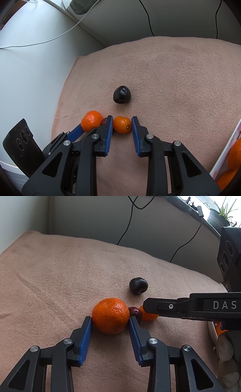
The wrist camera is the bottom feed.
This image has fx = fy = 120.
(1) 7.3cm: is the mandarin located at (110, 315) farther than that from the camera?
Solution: yep
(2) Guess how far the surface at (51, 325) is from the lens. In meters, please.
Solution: Looks like 0.107m.
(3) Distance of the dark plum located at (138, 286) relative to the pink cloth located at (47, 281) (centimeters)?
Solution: I'd say 13.1cm.
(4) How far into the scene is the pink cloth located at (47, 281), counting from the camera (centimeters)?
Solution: Roughly 13.6cm.
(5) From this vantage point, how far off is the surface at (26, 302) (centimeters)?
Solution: Depth: 10.7cm.
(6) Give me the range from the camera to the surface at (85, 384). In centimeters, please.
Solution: I'd say 8.3cm.
